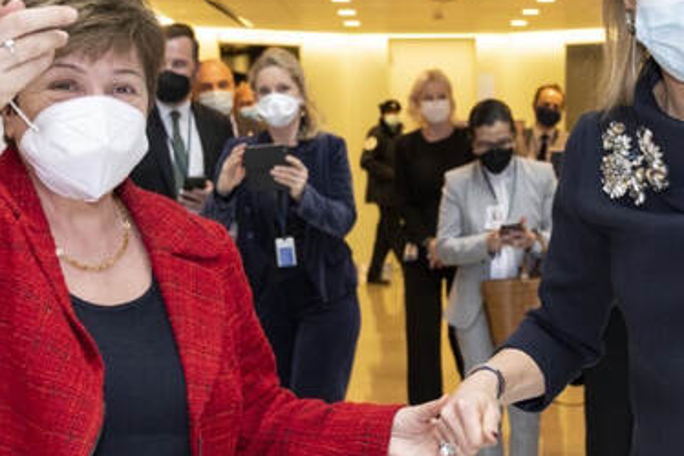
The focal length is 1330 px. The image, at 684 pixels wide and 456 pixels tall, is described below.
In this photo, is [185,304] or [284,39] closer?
[185,304]

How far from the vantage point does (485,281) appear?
5521 millimetres

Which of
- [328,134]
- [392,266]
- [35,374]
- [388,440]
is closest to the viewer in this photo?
[35,374]

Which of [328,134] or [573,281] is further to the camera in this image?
[328,134]

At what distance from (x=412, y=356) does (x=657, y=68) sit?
14.1ft

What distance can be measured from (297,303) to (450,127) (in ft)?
6.14

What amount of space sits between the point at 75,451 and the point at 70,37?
0.55m

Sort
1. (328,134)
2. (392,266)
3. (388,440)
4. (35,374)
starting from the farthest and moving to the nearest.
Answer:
(392,266)
(328,134)
(388,440)
(35,374)

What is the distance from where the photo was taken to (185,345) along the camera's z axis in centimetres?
181

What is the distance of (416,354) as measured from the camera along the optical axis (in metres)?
6.31

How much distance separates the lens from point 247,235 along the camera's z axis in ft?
16.4

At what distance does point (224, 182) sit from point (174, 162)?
30 cm

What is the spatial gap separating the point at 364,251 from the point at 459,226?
1382 centimetres

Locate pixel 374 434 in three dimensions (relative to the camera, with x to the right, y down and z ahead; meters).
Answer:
(0.05, 0.31, 1.97)

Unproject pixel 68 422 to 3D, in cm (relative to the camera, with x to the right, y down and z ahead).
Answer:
(-33, 24, 164)

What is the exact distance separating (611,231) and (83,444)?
87 cm

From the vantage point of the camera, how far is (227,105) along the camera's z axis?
591cm

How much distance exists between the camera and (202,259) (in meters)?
1.94

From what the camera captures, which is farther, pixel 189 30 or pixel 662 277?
pixel 189 30

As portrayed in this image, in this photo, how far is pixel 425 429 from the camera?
78.7 inches

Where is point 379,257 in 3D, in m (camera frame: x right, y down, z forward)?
(0.44, 0.34, 15.40)

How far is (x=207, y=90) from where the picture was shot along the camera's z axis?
6.36 m

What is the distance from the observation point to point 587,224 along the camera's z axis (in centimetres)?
211
